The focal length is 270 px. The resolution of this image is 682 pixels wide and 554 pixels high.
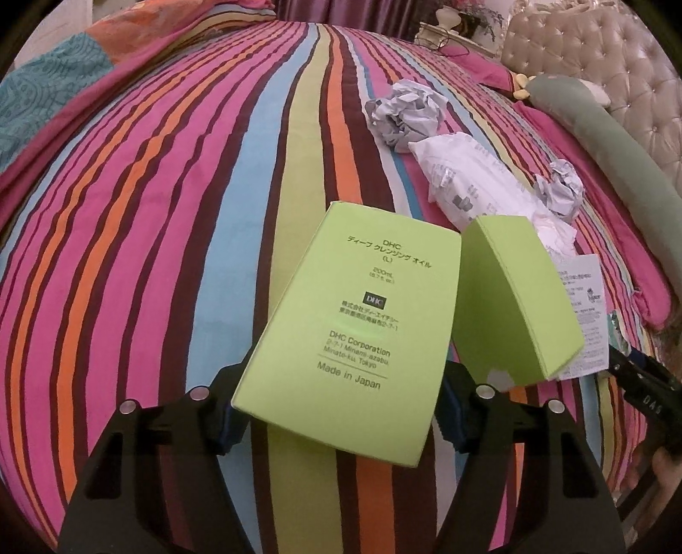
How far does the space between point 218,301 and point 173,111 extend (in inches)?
9.56

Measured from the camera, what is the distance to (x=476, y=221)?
0.366 feet

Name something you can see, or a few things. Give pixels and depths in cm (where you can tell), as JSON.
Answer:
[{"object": "printed white leaflet box", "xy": [587, 308]}, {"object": "folded quilt", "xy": [63, 93]}, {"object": "tufted headboard", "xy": [600, 50]}, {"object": "striped bedspread", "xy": [170, 256], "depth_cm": 13.0}, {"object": "lime green DHC carton", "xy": [351, 325], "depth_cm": 8.2}]

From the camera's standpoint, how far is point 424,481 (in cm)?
9.6

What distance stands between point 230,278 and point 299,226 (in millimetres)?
52

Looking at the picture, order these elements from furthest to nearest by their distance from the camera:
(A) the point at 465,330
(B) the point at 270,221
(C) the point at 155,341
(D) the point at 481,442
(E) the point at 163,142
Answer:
(E) the point at 163,142
(B) the point at 270,221
(A) the point at 465,330
(C) the point at 155,341
(D) the point at 481,442

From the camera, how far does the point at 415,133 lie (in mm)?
193

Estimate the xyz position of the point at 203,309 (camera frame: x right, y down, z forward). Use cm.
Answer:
(-6.9, 1.6, 12.0)

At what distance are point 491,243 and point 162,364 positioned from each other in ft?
0.54

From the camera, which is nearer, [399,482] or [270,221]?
[399,482]

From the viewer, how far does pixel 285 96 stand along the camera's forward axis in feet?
0.80

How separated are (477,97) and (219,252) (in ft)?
2.10

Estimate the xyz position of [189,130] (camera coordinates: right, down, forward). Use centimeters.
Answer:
(-14.1, -13.6, 18.9)

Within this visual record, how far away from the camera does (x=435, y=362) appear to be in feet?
0.25

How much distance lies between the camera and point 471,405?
0.07m

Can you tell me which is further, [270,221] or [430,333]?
[270,221]

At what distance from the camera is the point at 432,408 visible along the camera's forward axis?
0.07 metres

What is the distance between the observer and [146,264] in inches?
4.88
